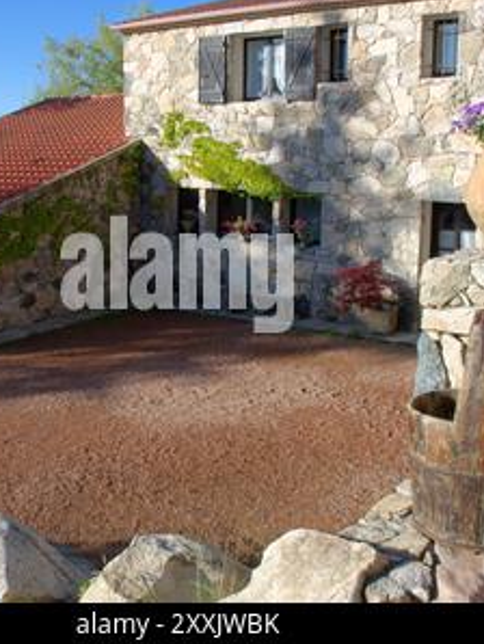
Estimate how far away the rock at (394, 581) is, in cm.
296.2
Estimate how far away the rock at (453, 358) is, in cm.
384.2
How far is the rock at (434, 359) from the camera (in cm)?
388.5
